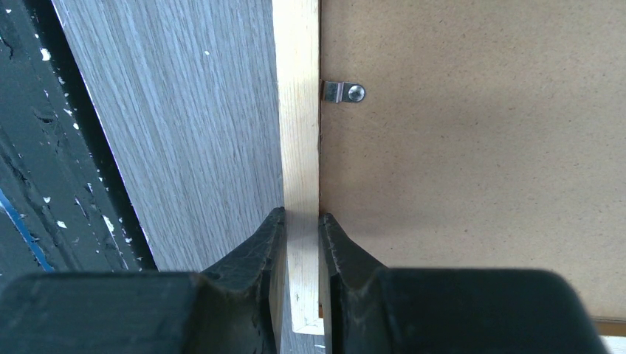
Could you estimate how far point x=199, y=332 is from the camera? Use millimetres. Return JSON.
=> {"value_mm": 35}
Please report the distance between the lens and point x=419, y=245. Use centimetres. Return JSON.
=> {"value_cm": 15.7}
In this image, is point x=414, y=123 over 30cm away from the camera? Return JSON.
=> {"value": false}
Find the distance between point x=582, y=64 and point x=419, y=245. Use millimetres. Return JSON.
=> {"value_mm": 95}
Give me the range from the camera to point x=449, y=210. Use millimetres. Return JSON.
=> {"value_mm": 145}
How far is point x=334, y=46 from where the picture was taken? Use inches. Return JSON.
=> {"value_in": 4.5}
